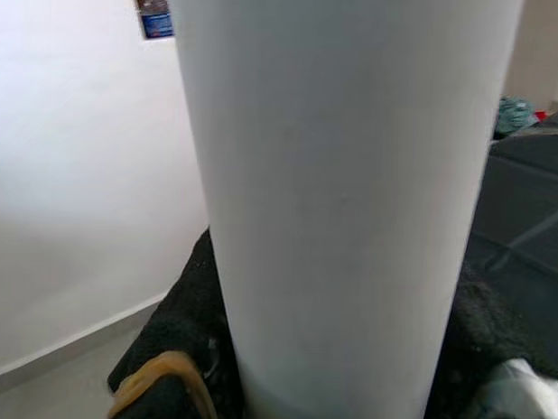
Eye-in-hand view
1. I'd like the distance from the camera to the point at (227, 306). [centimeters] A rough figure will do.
around 6 cm
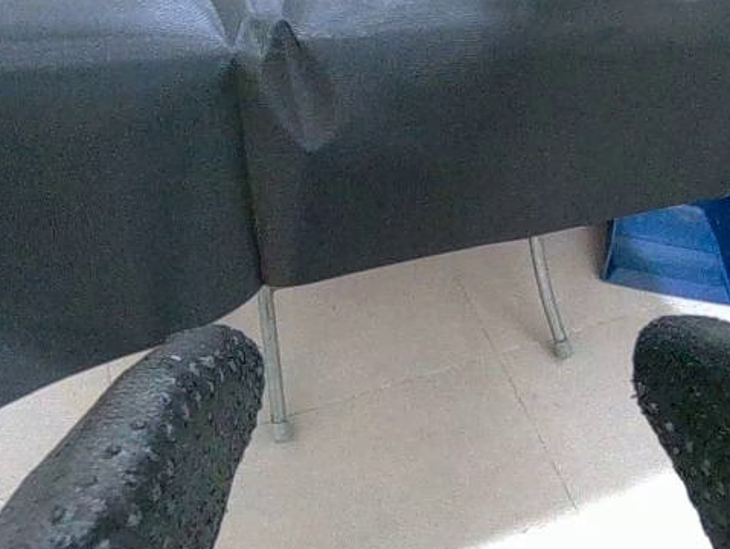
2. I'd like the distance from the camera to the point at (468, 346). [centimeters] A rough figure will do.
around 93 cm
